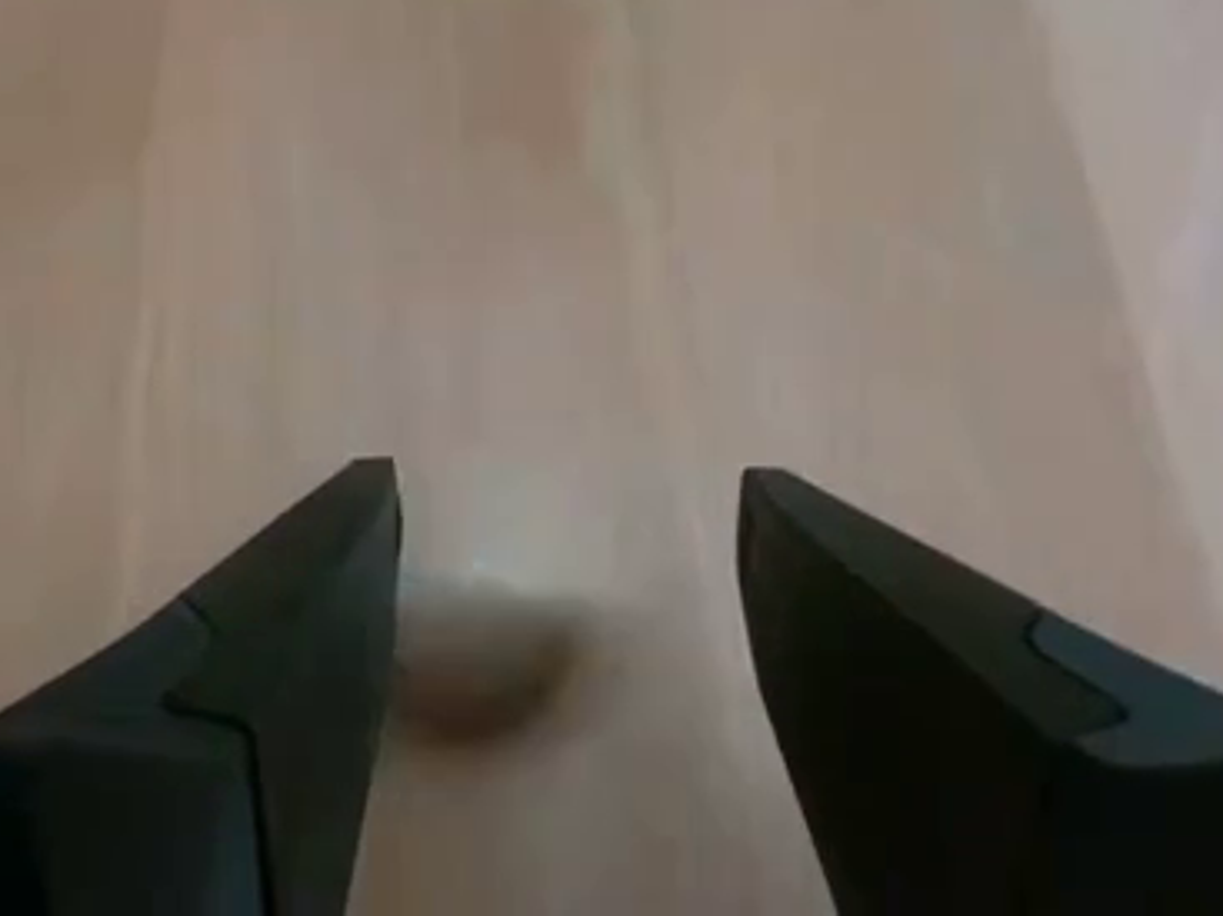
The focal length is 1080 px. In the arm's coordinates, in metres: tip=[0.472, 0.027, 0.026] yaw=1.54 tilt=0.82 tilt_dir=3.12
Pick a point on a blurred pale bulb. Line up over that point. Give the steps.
Blurred pale bulb: at (481, 654)
Spot straight below the gripper: (561, 575)
Offset right in the picture ≈ -0.011 m
Offset up in the picture ≈ -0.009 m
Picture right, in the arm's axes = (cos(yaw), sin(yaw)) = (cos(1.54), sin(1.54)) = (0.031, 1.000)
Picture up, in the arm's axes = (-sin(yaw), cos(yaw)) = (-1.000, 0.031)
Move = offset right · picture right + offset up · picture up = -0.011 · (0.031, 1.000) + (-0.009) · (-1.000, 0.031) = (0.009, -0.011) m
Goal = tip + move = (0.472, 0.027) + (0.009, -0.011) = (0.481, 0.016) m
Length of the move = √(0.009² + (-0.011)²) = 0.014 m
Already lined up (within 0.02 m)? 0.014 < 0.02, so yes
